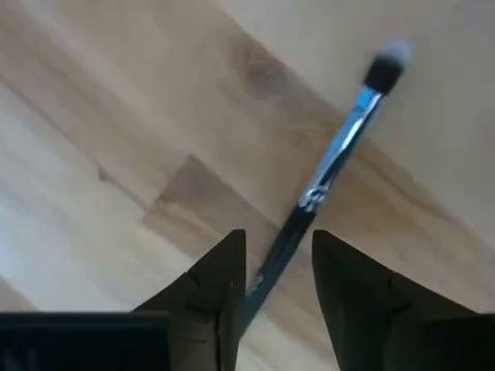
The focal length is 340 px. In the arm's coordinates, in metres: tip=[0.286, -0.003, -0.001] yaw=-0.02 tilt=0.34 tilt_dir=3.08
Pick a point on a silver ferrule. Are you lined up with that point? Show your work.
Silver ferrule: pixel (337, 164)
Spot straight below the gripper: (289, 232)
Gap right in the picture ~ 0.015 m
Gap up in the picture ~ 0.025 m
Picture right, in the arm's axes = (cos(yaw), sin(yaw)) = (cos(-0.02), sin(-0.02)) = (1.000, -0.020)
Picture up, in the arm's axes = (-sin(yaw), cos(yaw)) = (0.020, 1.000)
Move = gap right * picture right + gap up * picture up = 0.015 * (1.000, -0.020) + 0.025 * (0.020, 1.000) = (0.015, 0.025) m
New position = tip + move = (0.286, -0.003) + (0.015, 0.025) = (0.301, 0.022) m
Length of the move = sqrt(0.015**2 + 0.025**2) = 0.029 m
Lined up (within 0.02 m)? 0.029 >= 0.02, so no
